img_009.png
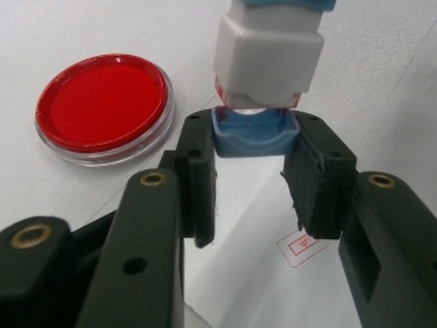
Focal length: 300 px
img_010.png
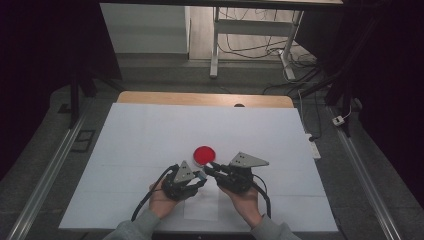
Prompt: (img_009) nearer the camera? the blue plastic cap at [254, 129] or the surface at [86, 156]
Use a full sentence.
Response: Out of the blue plastic cap at [254, 129] and the surface at [86, 156], closest to the camera is the blue plastic cap at [254, 129].

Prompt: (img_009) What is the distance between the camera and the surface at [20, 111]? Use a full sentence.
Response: Seen from the camera, the surface at [20, 111] lies at a depth of 7.7 inches.

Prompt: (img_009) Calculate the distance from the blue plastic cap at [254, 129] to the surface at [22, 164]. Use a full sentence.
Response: Between the blue plastic cap at [254, 129] and the surface at [22, 164], the distance is 6.0 inches.

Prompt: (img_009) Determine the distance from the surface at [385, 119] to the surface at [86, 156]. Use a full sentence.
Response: Going straight from the surface at [385, 119] to the surface at [86, 156] covers 6.8 inches.

